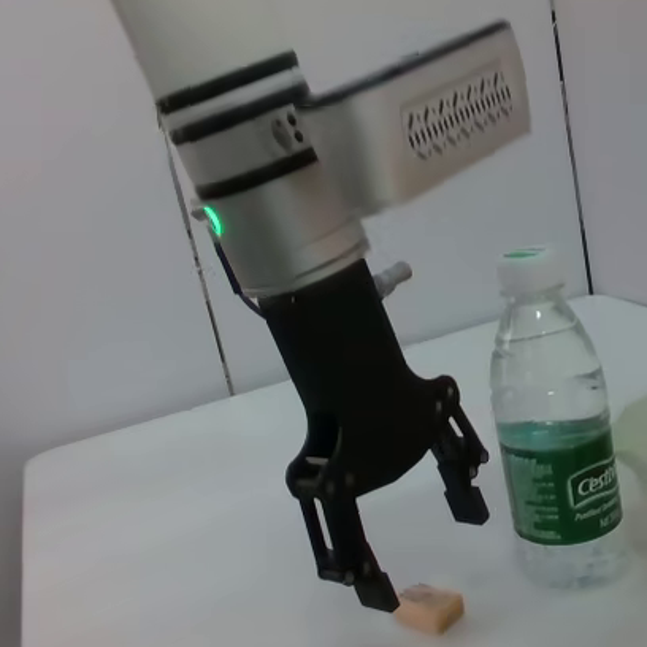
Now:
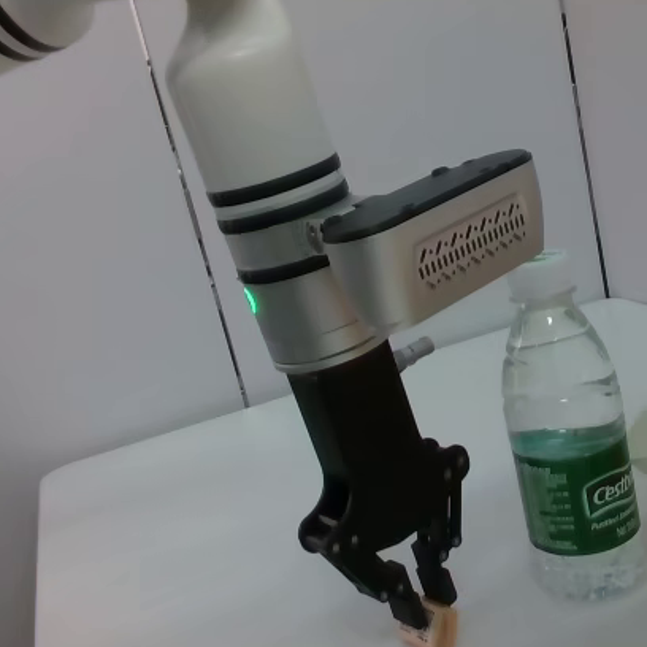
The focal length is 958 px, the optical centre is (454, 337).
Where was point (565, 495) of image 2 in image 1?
[550, 485]
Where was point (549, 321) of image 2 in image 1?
[538, 315]
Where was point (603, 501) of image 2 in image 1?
[587, 492]
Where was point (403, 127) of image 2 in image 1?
hidden
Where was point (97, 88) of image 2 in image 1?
[89, 73]
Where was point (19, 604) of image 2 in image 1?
[1, 588]
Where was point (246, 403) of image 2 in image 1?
[231, 391]
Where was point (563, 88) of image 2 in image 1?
[553, 85]
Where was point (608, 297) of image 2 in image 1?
[592, 293]
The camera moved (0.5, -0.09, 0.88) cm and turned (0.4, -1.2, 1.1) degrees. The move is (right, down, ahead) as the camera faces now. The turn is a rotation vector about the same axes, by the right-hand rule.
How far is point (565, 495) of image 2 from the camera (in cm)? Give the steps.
Same point in image 1: (550, 485)
Lens distortion: small
Corrected for the turn = (550, 485) rotated by (-0.4, 1.2, -1.1) degrees = (573, 490)
Parallax in x = 573 - 565 = 8 px, too small to triangulate
Depth by eye: about 47.2 cm
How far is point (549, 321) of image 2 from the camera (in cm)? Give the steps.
Same point in image 1: (538, 315)
Lens distortion: small
Corrected for the turn = (538, 315) rotated by (-0.4, 1.2, -1.1) degrees = (558, 320)
Parallax in x = 558 - 549 = 9 px, too small to triangulate
Depth by eye: about 46.7 cm
